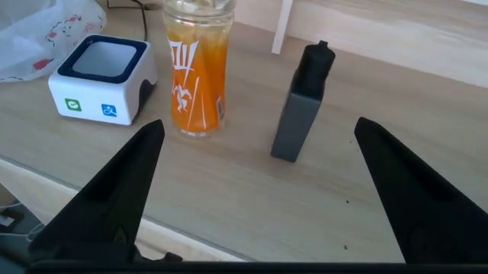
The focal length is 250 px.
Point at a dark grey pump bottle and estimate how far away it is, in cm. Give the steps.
Position in the image: (302, 103)
Edge pixels: (287, 95), (319, 105)
Size in pixels = sqrt((319 - 287)**2 + (105 - 95)**2) = 34 px
True size ~ 3.2 cm
Distance = focal length * true size / size in pixels = 250 * 3.2 / 34 = 23.5 cm
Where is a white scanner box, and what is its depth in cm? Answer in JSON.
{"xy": [99, 80], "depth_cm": 30.5}
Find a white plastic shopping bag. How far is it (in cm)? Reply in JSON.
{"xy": [46, 34], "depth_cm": 38.3}
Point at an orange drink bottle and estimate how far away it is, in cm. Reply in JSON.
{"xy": [197, 68], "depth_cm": 25.1}
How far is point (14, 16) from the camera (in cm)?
37.2
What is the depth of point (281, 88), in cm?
44.2
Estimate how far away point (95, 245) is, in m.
0.06
